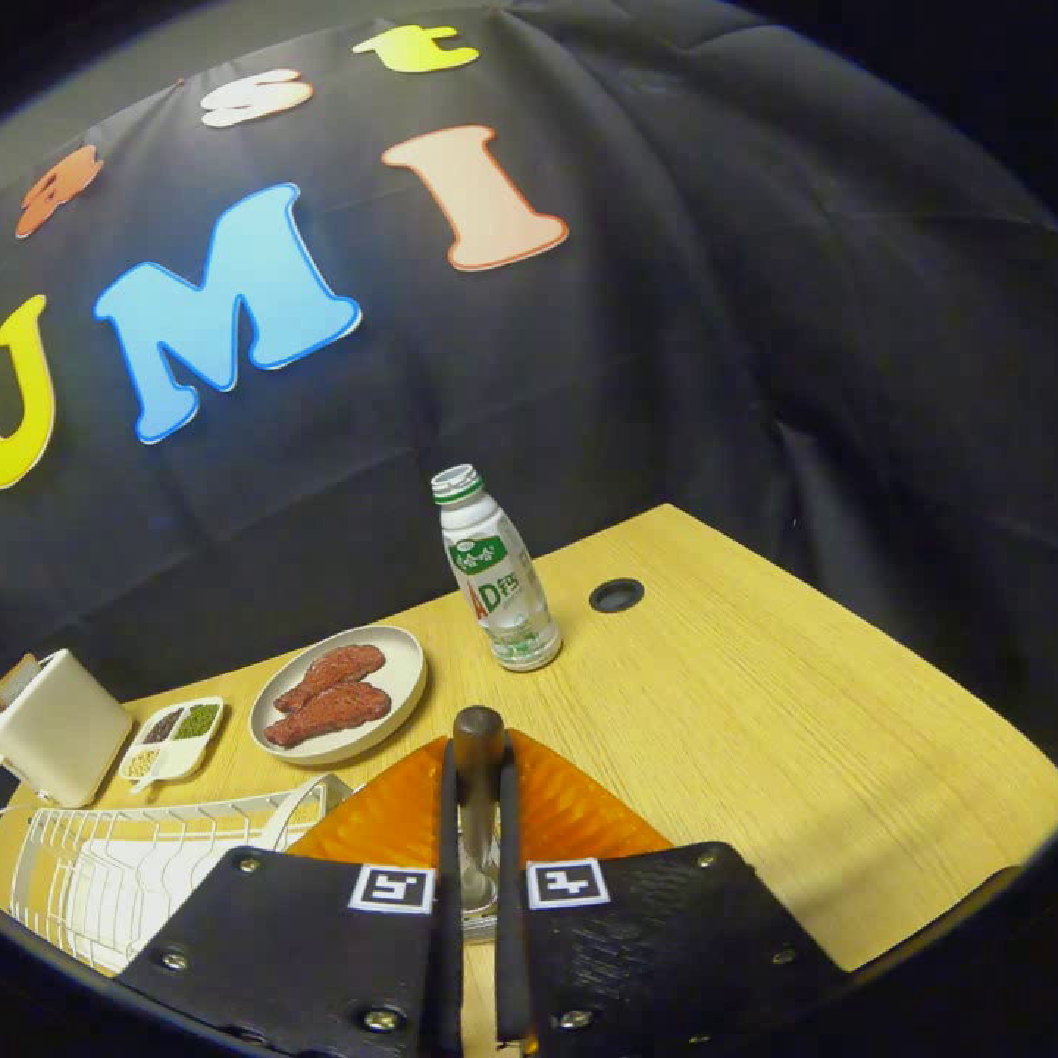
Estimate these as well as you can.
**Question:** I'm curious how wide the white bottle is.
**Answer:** The white bottle: about 5.5 cm.

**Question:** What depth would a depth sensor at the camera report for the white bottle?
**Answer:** That's 33.7 cm.

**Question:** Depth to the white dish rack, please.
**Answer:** Approximately 27.0 cm.

